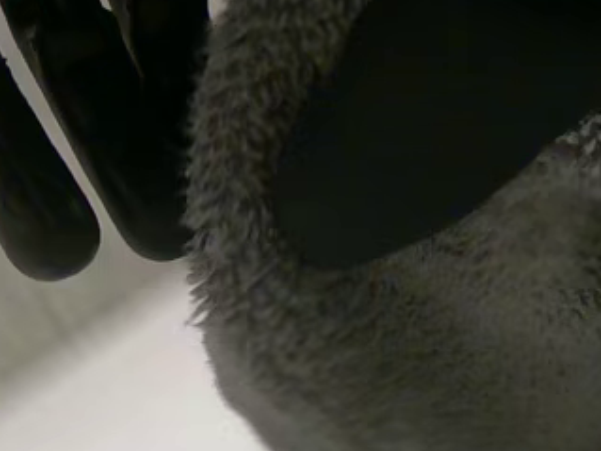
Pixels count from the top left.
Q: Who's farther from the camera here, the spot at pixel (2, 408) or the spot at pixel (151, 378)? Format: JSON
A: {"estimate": "spot at pixel (2, 408)"}
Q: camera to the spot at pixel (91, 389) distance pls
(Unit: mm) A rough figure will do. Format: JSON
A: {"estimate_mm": 478}
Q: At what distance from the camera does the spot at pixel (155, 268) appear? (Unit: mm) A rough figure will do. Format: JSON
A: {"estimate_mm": 600}
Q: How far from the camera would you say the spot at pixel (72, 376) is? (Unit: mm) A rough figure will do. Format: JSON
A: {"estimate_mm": 520}
